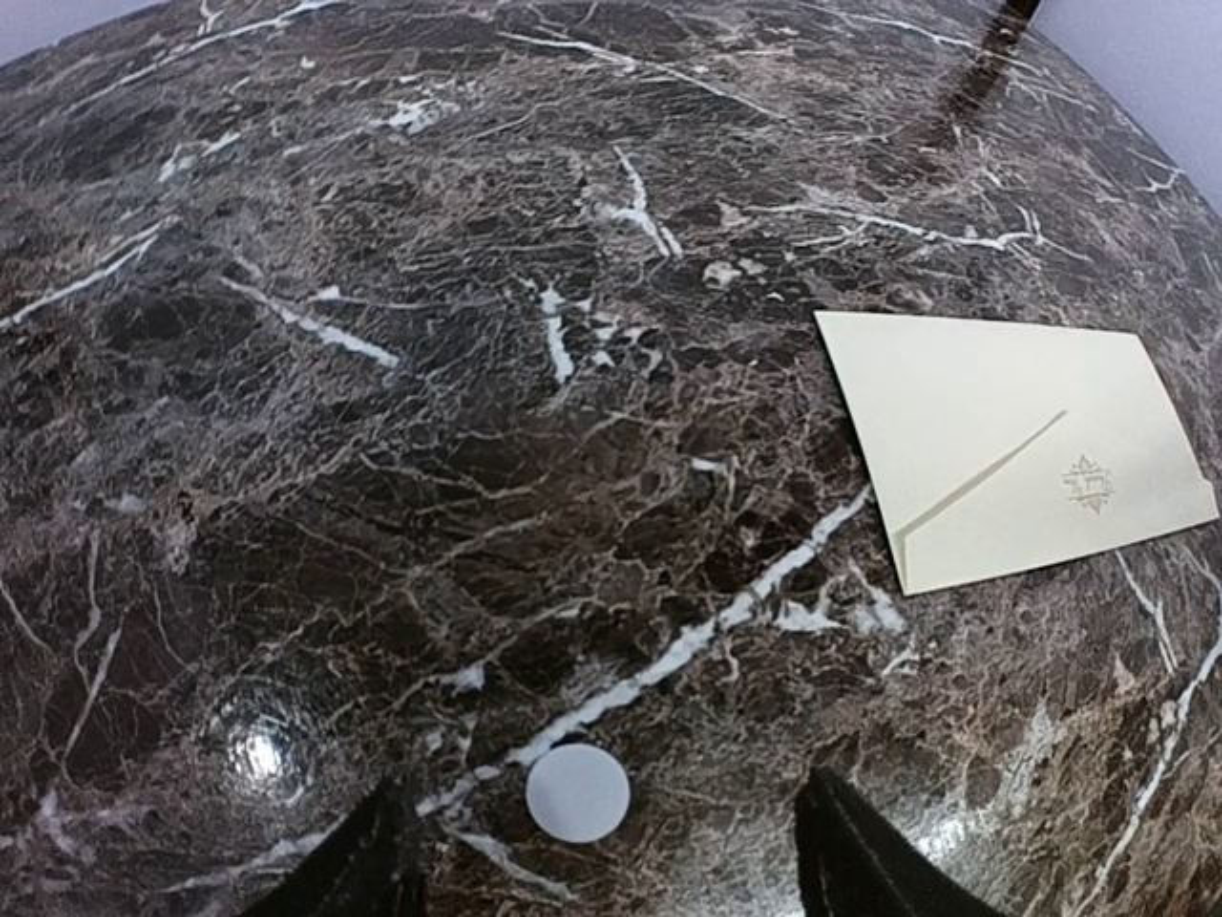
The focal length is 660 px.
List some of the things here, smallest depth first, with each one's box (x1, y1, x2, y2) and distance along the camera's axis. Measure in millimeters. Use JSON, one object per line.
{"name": "white round disc", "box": [527, 743, 630, 844], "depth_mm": 151}
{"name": "cream paper envelope", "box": [815, 311, 1218, 594], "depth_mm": 216}

